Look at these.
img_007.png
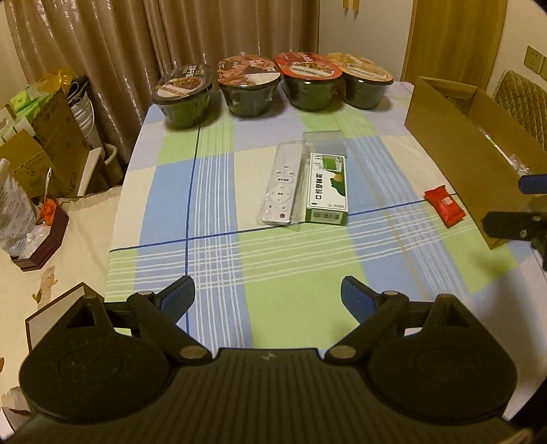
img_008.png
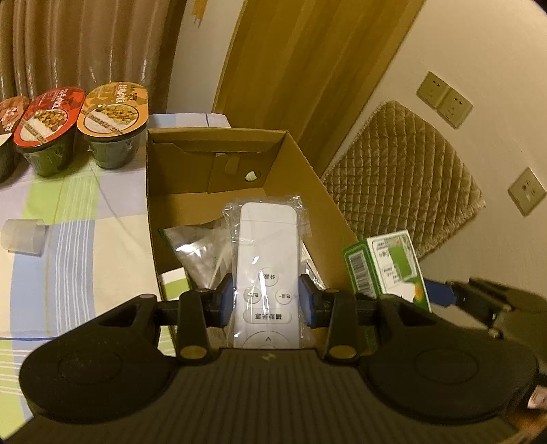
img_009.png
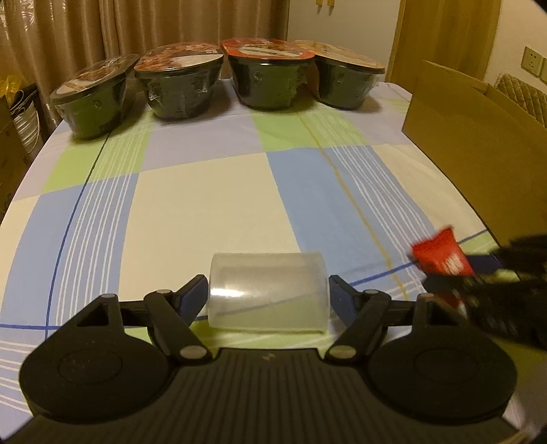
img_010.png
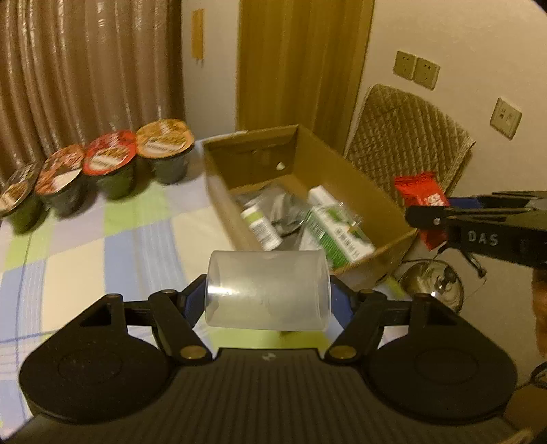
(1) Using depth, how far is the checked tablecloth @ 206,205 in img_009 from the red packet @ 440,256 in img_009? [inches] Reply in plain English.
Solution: Somewhere around 8.1 inches.
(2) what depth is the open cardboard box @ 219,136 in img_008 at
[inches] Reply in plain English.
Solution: 13.2 inches from the camera.
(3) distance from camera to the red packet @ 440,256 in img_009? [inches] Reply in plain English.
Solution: 6.8 inches or so.
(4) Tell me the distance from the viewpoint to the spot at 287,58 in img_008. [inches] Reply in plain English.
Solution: I'd estimate 20.4 inches.
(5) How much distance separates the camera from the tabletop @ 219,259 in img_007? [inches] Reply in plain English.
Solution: That's 12.2 inches.
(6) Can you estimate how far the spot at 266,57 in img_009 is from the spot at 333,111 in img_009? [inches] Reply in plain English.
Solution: Straight line: 5.6 inches.
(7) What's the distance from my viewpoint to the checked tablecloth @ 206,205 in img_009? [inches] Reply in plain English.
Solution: Approximately 8.7 inches.
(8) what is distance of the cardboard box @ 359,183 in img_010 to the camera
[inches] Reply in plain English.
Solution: Estimated at 15.5 inches.
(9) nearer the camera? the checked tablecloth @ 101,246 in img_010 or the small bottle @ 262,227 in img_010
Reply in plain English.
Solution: The small bottle is closest.
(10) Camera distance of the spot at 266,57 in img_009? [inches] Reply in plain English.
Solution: Close to 11.1 inches.
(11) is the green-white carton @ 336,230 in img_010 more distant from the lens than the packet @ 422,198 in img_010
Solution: Yep
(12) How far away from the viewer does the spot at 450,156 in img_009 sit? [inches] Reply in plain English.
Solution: The camera is 10.5 inches from the spot at 450,156 in img_009.
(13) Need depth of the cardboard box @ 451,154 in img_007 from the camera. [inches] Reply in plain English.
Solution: I'd estimate 14.1 inches.
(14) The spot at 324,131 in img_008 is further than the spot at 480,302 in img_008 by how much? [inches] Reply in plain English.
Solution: It's 25.8 inches farther away.
